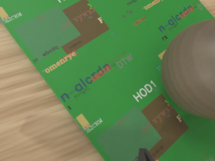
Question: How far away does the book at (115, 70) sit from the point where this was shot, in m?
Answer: Close to 0.132 meters.

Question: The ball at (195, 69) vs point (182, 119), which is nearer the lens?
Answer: The closer one is the ball at (195, 69).

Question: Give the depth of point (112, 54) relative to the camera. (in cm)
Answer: Estimated at 13.5 centimeters.

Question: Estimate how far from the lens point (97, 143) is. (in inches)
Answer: Depth: 4.7 inches.

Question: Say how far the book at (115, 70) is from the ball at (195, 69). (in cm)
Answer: 5.5 centimeters or so.

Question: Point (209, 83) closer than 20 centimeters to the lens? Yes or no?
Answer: Yes

